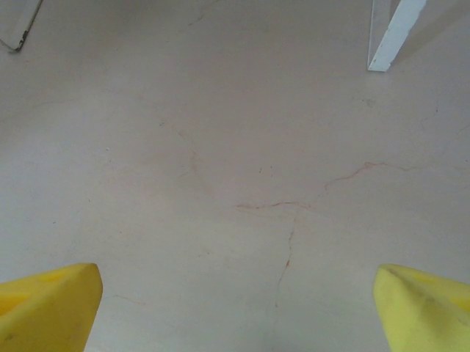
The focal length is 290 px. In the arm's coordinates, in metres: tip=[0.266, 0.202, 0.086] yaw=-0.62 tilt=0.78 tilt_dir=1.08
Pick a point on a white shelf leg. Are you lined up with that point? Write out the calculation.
White shelf leg: pixel (380, 58)
Spot straight below the gripper: (252, 273)
Offset right in the picture ≈ 0.080 m
Offset up in the picture ≈ 0.126 m
Picture right, in the arm's axes = (cos(yaw), sin(yaw)) = (cos(-0.62), sin(-0.62)) = (0.814, -0.581)
Picture up, in the arm's axes = (-sin(yaw), cos(yaw)) = (0.581, 0.814)
Move = offset right × picture right + offset up × picture up = 0.080 × (0.814, -0.581) + 0.126 × (0.581, 0.814) = (0.138, 0.056) m
New position = tip + move = (0.266, 0.202) + (0.138, 0.056) = (0.404, 0.258) m
Distance to move = √(0.138² + 0.056²) = 0.149 m
Lined up (within 0.02 m)? 0.149 ≥ 0.02, so no
